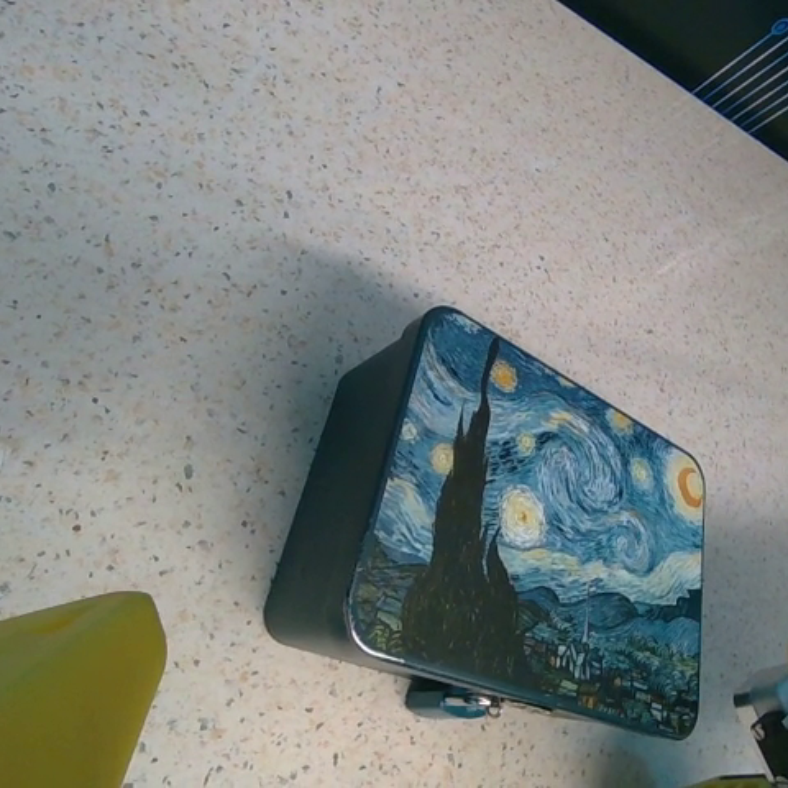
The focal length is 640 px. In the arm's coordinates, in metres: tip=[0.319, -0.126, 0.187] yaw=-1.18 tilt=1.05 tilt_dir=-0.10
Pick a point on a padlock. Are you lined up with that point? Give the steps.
Padlock: at (463, 703)
Spot straight below the gripper: (159, 643)
Gap right in the image: about 0.106 m
Gap up in the image: about -0.020 m
Image right, in the arm's axes = (cos(yaw), sin(yaw)) = (cos(-1.18), sin(-1.18)) = (0.381, -0.925)
Image up, in the arm's axes = (-sin(yaw), cos(yaw)) = (0.925, 0.381)
Move = gap right * image right + gap up * image up = 0.106 * (0.381, -0.925) + (-0.020) * (0.925, 0.381) = (0.022, -0.106) m
Target = tip + move = (0.319, -0.126) + (0.022, -0.106) = (0.341, -0.232) m
Length of the move = sqrt(0.022^2 + (-0.106)^2) = 0.108 m
Lined up (within 0.02 m)? 0.108 >= 0.02, so no
